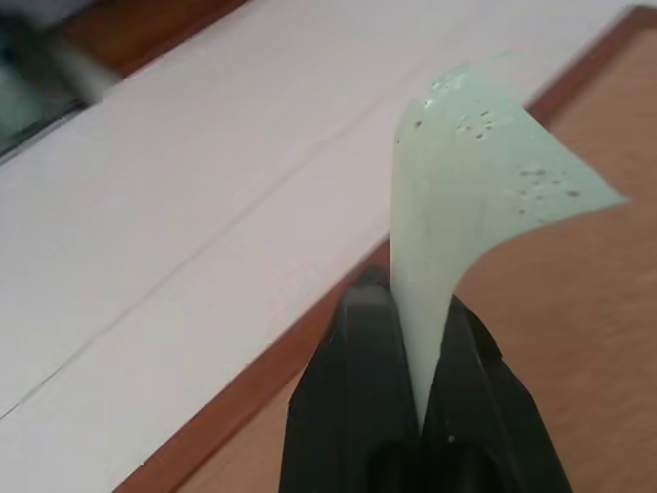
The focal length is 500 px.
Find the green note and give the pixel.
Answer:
(474, 189)

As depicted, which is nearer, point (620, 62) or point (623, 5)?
point (620, 62)

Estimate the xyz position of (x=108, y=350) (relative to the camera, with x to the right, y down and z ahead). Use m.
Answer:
(-0.107, 0.051, 0.246)

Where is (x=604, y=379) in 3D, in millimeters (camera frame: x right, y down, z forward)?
(97, 47, 171)

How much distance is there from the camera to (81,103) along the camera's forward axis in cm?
41.8

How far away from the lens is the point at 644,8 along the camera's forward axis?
32.0 cm

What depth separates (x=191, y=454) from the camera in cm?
18.8

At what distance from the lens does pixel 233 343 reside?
23.1 cm

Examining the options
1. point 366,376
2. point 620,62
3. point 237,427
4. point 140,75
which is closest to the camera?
point 366,376

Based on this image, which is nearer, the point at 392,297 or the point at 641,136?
the point at 392,297

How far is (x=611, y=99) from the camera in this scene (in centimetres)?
25.7

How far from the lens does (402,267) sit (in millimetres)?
79

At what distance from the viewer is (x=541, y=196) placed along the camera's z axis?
0.206 feet

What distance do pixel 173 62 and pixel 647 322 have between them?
39.7 cm

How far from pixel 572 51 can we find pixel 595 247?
0.17 meters

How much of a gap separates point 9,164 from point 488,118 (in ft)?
1.33

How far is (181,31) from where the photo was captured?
45.0 cm

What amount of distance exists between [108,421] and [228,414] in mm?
64
